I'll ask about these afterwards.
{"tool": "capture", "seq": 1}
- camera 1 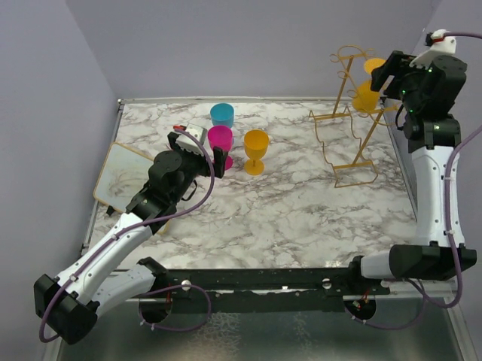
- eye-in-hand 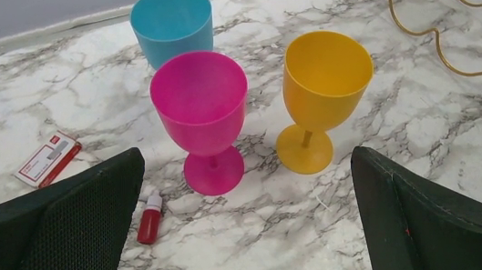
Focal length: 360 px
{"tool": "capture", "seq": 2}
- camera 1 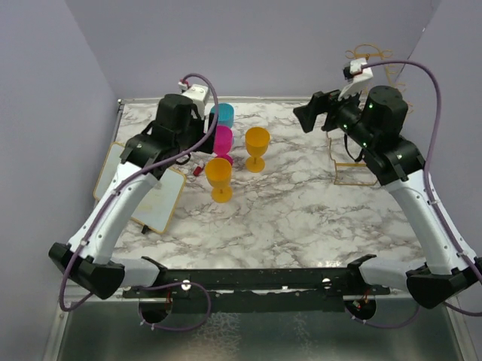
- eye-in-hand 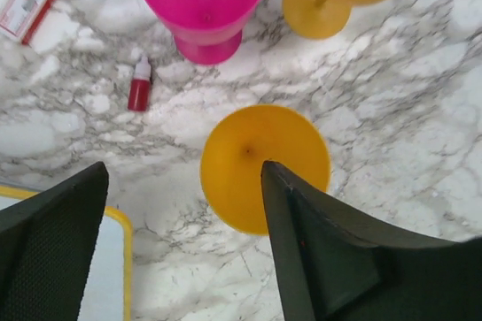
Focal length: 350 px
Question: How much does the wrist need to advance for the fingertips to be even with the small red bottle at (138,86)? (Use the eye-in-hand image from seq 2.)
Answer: 18.5 cm

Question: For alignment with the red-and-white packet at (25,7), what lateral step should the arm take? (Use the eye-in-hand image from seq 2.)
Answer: Left: 18.0 cm

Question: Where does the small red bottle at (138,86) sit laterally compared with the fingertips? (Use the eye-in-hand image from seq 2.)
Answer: Left: 5.7 cm

